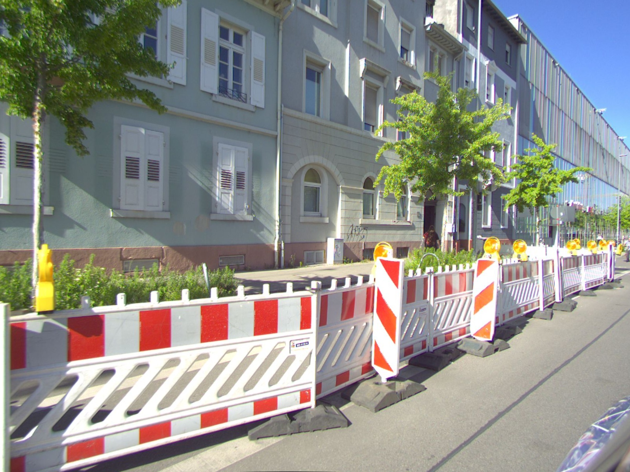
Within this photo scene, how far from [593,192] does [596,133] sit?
7.40m

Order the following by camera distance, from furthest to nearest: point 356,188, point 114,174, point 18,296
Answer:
point 356,188 → point 114,174 → point 18,296

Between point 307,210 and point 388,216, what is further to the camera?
point 388,216

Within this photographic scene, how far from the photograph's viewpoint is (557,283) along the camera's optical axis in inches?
336

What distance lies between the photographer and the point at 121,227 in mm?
9209

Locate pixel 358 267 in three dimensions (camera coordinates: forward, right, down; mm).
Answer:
(13864, 1527, 1067)

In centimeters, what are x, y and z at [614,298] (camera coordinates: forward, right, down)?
(980, 712, 144)

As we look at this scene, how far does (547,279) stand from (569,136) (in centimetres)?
4164

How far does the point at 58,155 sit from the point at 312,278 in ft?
22.2

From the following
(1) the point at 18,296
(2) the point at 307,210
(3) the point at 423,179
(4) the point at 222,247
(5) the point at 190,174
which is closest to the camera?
(1) the point at 18,296

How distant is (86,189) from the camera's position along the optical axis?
28.1ft

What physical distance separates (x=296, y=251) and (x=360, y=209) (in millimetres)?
3816

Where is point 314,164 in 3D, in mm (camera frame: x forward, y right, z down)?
(14327, -16, -2534)

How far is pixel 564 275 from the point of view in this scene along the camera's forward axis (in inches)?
359

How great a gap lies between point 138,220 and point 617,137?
249 feet

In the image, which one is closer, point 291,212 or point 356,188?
point 291,212

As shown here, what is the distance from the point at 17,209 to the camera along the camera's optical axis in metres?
7.63

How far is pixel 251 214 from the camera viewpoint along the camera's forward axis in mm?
12025

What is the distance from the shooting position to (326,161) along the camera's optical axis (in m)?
14.5

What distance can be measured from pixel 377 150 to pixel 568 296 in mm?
9626

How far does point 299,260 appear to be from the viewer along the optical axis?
13789 millimetres

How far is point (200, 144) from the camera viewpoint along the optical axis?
1068cm

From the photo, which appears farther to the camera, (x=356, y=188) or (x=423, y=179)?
(x=356, y=188)
